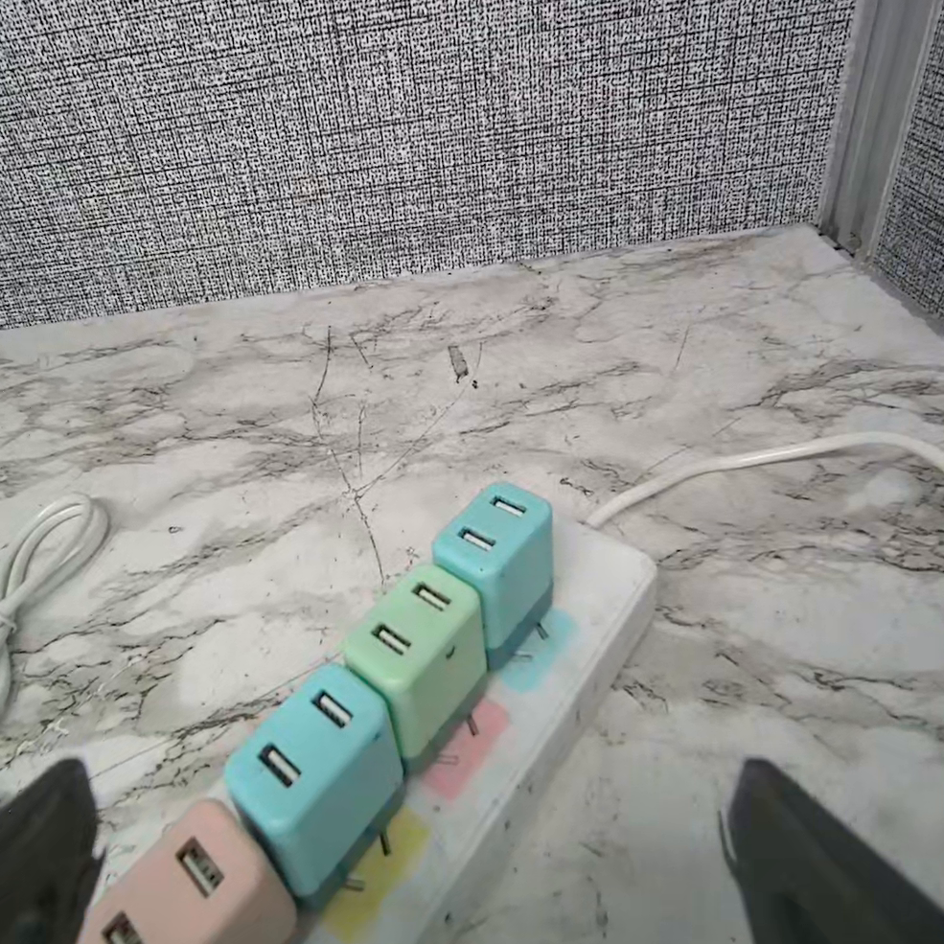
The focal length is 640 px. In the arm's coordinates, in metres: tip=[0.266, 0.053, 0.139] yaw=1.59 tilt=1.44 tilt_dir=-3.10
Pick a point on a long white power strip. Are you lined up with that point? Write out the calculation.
Long white power strip: pixel (582, 636)
Where the gripper would land if it went straight down: below the image
Error right in the image ~ 0.041 m
Error up in the image ~ 0.105 m
Image right, in the arm's axes = (cos(yaw), sin(yaw)) = (cos(1.59), sin(1.59)) = (-0.019, 1.000)
Image up, in the arm's axes = (-sin(yaw), cos(yaw)) = (-1.000, -0.019)
Move = error right * image right + error up * image up = 0.041 * (-0.019, 1.000) + 0.105 * (-1.000, -0.019) = (-0.106, 0.039) m
New position = tip + move = (0.266, 0.053) + (-0.106, 0.039) = (0.160, 0.092) m
Distance to move = sqrt((-0.106)**2 + 0.039**2) = 0.113 m
Lined up (within 0.02 m)? 0.113 >= 0.02, so no
